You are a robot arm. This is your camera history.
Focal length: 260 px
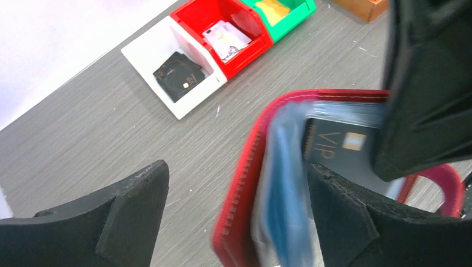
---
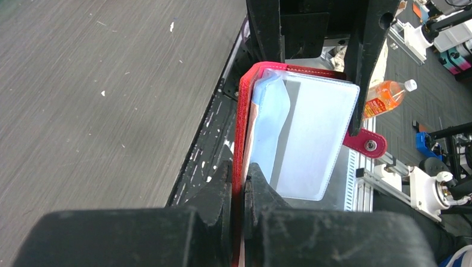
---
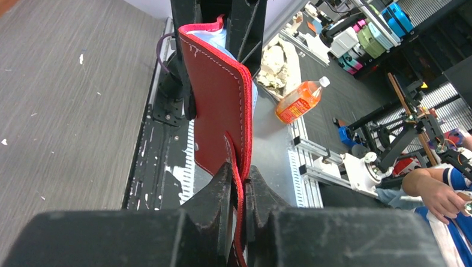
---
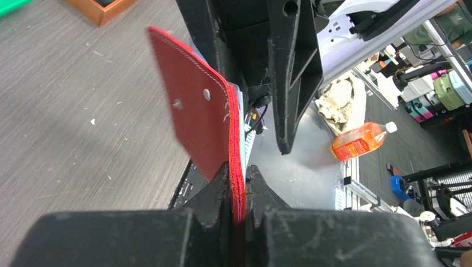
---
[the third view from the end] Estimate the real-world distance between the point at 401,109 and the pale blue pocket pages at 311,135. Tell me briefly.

About 328.2 centimeters, straight-line.

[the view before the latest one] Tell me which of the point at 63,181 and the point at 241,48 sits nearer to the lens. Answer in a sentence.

The nearer one is the point at 241,48.

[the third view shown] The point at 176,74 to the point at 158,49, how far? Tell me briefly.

Best guess: 18.2 centimeters.

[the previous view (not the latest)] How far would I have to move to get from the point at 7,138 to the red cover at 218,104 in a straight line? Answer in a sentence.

That's roughly 45.2 centimeters.

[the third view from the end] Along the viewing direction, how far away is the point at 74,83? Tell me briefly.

Roughly 46.8 centimeters.

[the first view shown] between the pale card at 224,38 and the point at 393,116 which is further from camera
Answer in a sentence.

The pale card at 224,38, it's more distant.

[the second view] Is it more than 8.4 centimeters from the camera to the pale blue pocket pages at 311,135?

yes

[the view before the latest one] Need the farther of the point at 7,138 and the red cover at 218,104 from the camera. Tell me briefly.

Probably the point at 7,138.

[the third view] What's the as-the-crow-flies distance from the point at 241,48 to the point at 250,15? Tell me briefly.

Somewhere around 2.2 centimeters.

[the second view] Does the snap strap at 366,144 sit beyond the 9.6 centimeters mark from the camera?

yes

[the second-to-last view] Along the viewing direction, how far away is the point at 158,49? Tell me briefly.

71.3 centimeters from the camera.

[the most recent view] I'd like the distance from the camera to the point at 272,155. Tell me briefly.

Looks like 70.5 centimeters.

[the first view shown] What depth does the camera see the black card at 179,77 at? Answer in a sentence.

That's 54.0 centimeters.

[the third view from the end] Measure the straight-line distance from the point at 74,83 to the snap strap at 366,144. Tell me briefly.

Around 48.5 centimeters.

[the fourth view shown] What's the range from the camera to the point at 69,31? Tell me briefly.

Roughly 50.9 centimeters from the viewpoint.

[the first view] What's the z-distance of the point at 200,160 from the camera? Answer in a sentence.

The depth is 47.5 centimeters.

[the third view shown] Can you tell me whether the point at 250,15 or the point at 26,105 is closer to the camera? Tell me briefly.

Should be the point at 250,15.

